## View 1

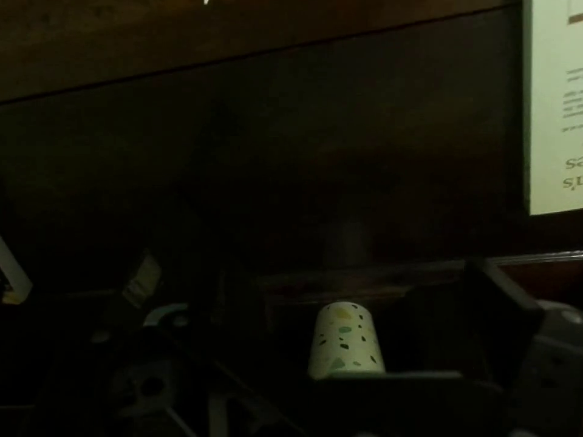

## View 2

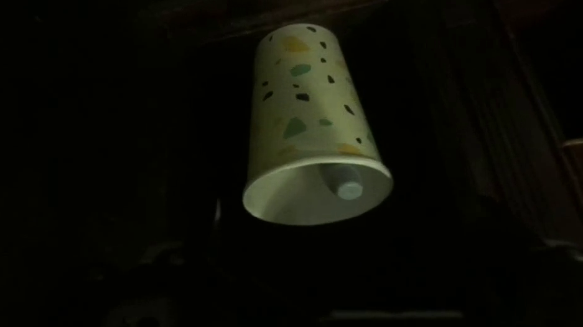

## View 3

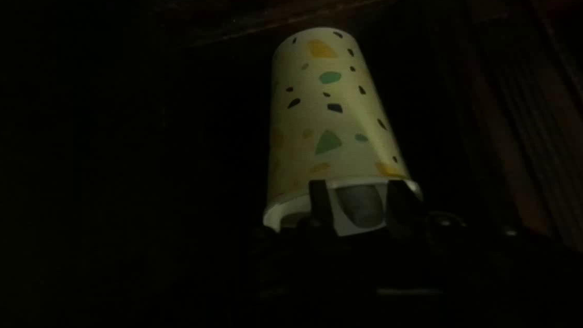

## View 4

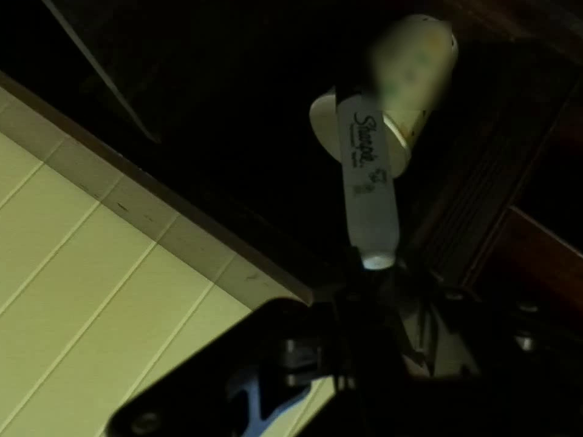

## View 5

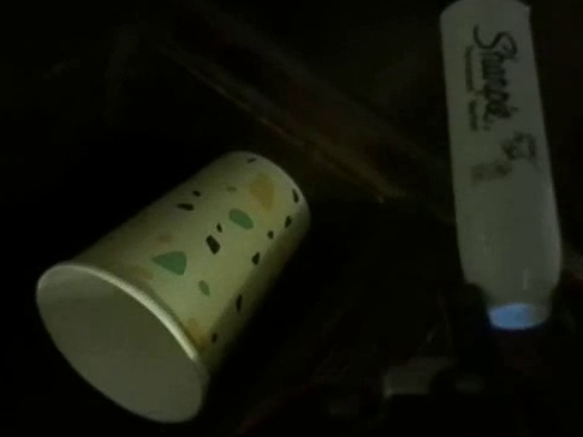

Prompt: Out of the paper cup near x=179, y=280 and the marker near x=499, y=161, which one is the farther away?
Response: My answer is the paper cup.

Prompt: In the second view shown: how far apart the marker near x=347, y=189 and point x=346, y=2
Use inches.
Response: approx 4.9 inches

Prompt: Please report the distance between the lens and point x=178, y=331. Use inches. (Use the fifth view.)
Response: Approximately 13.6 inches.

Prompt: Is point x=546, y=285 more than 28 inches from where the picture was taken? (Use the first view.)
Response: no

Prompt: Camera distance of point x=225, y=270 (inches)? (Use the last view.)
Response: It's 14.8 inches away.

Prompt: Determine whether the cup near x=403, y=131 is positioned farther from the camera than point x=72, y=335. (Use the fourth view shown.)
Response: no

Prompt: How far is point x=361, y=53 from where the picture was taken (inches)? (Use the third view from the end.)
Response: Roughly 9.9 inches from the viewpoint.

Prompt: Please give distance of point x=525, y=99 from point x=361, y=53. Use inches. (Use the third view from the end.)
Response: Around 4.3 inches, point to point.

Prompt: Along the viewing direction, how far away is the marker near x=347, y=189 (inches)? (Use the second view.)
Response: I'd estimate 9.9 inches.

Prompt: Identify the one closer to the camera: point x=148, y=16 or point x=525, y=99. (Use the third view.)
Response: The closer one is point x=525, y=99.

